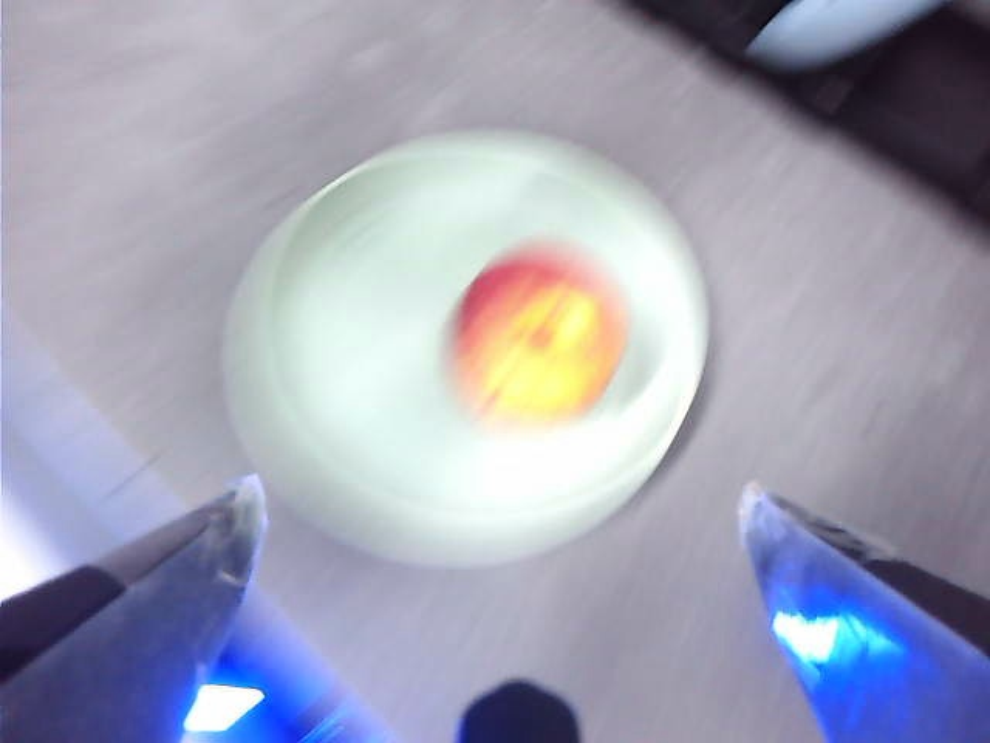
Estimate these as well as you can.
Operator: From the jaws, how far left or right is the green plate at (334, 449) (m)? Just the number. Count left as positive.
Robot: 0.077
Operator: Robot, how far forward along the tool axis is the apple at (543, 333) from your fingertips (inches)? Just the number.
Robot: 5.2
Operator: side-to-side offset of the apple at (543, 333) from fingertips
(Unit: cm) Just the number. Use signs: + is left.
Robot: -1.4
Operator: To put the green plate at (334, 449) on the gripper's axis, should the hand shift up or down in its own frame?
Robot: down
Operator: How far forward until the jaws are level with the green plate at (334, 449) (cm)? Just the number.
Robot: 16.5
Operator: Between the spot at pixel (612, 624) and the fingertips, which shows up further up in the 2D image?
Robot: the fingertips
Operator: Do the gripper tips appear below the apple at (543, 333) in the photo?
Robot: yes
